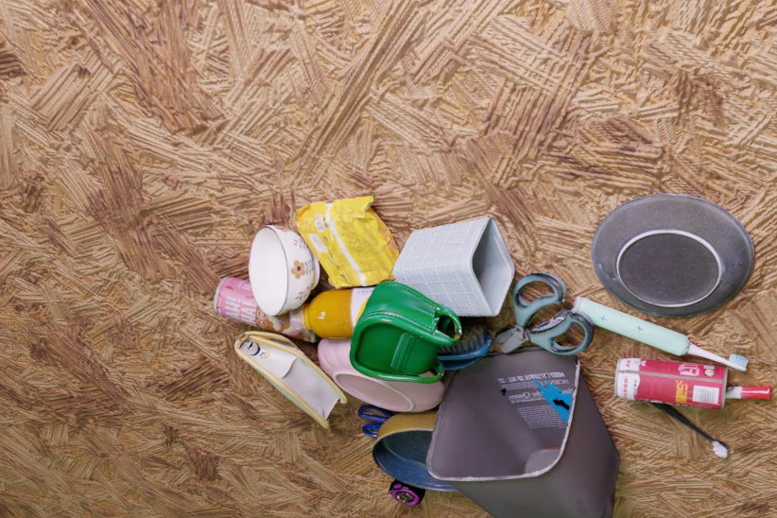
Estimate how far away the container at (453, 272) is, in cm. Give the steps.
Edge pixels: (392, 268), (514, 268)
Physical size ~ 14.4 cm
Size in pixels = 514 - 392 = 122 px
Focal length ~ 870 px
Depth = focal length * physical size / size in pixels = 870 * 14.4 / 122 = 102.7 cm
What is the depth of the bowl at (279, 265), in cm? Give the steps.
Edge pixels: (277, 225), (277, 315)
Physical size ~ 11.5 cm
Size in pixels = 315 - 225 = 90 px
Depth = focal length * physical size / size in pixels = 870 * 11.5 / 90 = 111.2 cm
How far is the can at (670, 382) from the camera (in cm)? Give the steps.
Edge pixels: (614, 377), (726, 388)
Physical size ~ 14.0 cm
Size in pixels = sqrt((726 - 614)**2 + (388 - 377)**2) = 113 px
Depth = focal length * physical size / size in pixels = 870 * 14.0 / 113 = 107.8 cm
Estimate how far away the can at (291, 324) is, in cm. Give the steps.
Edge pixels: (213, 300), (315, 333)
Physical size ~ 14.8 cm
Size in pixels = sqrt((315 - 213)**2 + (333 - 300)**2) = 107 px
Depth = focal length * physical size / size in pixels = 870 * 14.8 / 107 = 120.3 cm
